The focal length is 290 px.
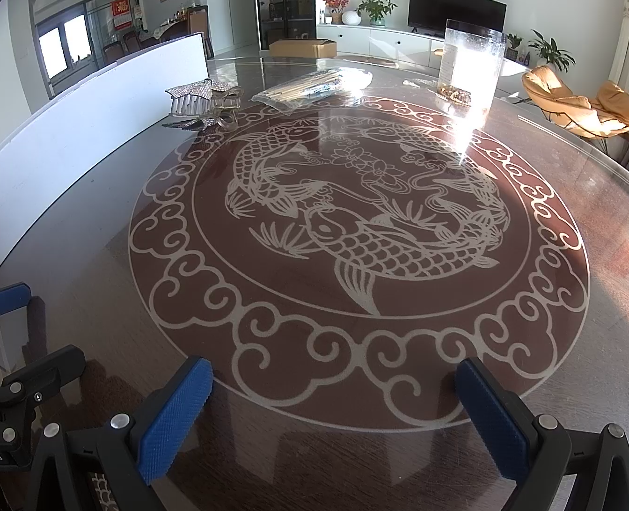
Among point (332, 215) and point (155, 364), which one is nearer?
point (155, 364)

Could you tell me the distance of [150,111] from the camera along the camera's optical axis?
0.963ft

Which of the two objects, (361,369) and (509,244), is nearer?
(361,369)

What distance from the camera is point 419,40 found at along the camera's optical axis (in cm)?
194.7

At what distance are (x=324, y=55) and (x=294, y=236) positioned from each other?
291.5 cm

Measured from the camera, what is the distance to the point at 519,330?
0.114 meters

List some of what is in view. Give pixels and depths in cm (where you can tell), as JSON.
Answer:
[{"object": "long white board", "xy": [70, 119]}, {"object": "cardboard box", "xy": [302, 47], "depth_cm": 228.0}, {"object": "glass-topped table", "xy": [421, 423]}, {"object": "tall clear jar", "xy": [470, 65]}]

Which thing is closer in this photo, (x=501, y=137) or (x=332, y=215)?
(x=332, y=215)

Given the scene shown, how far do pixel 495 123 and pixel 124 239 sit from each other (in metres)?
0.400

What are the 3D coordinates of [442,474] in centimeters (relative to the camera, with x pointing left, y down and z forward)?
(-4.8, 8.3, 7.8)

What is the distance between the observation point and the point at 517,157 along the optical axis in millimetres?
224

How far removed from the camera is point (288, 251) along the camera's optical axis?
0.153m

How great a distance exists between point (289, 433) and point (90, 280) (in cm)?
16.0

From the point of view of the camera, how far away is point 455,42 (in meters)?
0.264

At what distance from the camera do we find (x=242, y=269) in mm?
147

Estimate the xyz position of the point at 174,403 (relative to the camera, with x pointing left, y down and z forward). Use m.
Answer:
(0.046, 0.047, 0.077)

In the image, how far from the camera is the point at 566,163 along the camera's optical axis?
230mm

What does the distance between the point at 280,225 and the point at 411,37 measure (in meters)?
2.817
